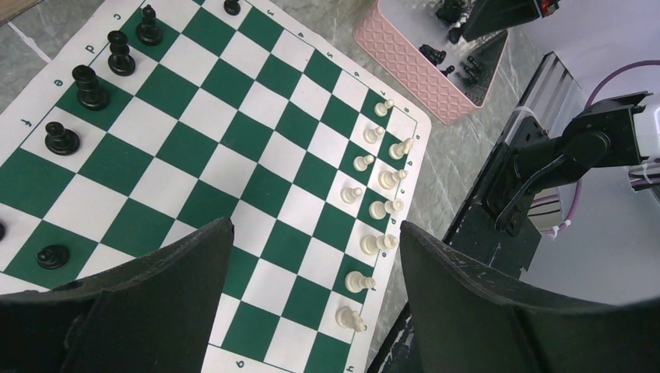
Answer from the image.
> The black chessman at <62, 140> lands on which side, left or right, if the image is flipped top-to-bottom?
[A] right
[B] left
B
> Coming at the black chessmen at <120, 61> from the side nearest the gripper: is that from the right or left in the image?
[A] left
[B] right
B
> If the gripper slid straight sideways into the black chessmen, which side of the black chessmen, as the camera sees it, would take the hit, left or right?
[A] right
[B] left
A
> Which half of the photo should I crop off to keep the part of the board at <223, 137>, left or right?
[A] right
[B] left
A
